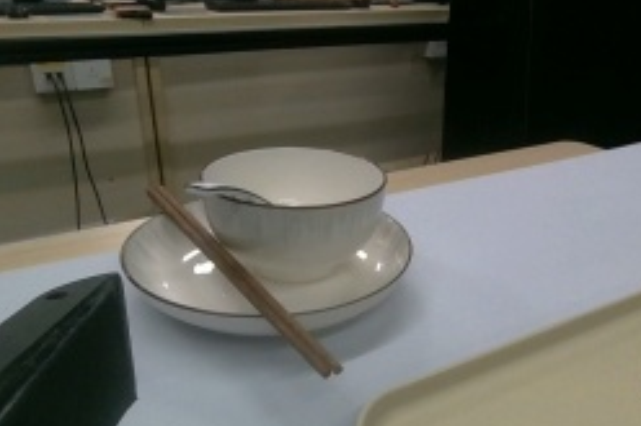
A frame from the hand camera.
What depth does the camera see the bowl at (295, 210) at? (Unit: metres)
0.304
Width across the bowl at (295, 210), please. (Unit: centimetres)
10.3
